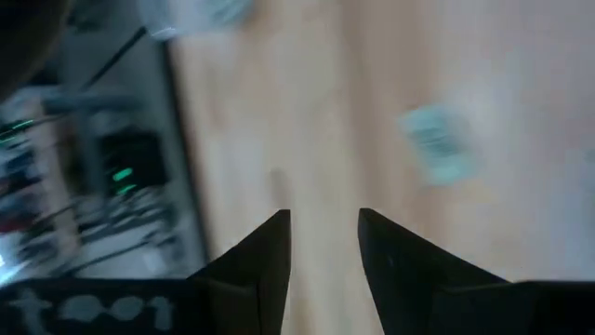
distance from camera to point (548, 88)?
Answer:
172 mm
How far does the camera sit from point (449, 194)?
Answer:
224 mm
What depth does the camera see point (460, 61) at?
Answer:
201 mm
